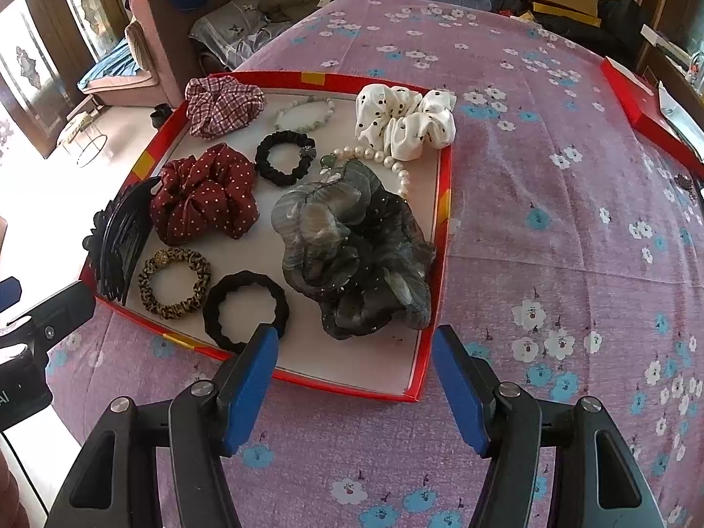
[request] Sweeping your eyes left to right across the picture, which one do you see second, the sheer grey-black gauze scrunchie at <355, 251> or the red-and-white checked scrunchie at <223, 105>?
(a) the red-and-white checked scrunchie (b) the sheer grey-black gauze scrunchie
[reply] b
[request] When the wrist drifts right in the image from above the sheer grey-black gauze scrunchie at <355, 251>, is it going away from or toward the red-and-white checked scrunchie at <223, 105>?
(a) away from (b) toward
[reply] a
[request] If someone wrongly assumed the sheer grey-black gauze scrunchie at <355, 251> and the red-and-white checked scrunchie at <223, 105> were equally far from the camera, would they underestimate or overestimate how big the red-and-white checked scrunchie at <223, 105> is compared with the sheer grey-black gauze scrunchie at <355, 251>?
(a) overestimate (b) underestimate
[reply] b
